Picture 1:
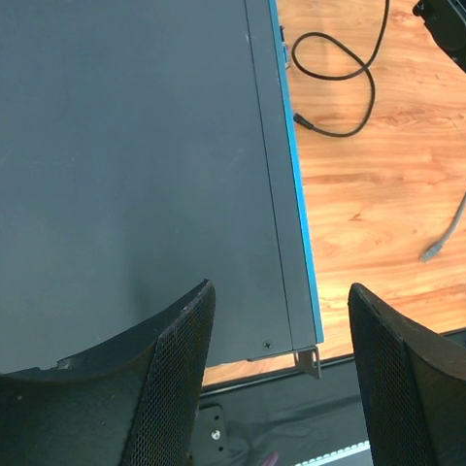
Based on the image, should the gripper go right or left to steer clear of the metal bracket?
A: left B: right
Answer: A
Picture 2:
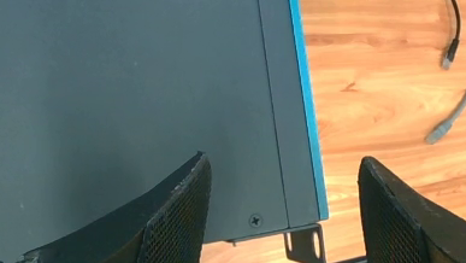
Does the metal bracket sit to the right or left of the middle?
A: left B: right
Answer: B
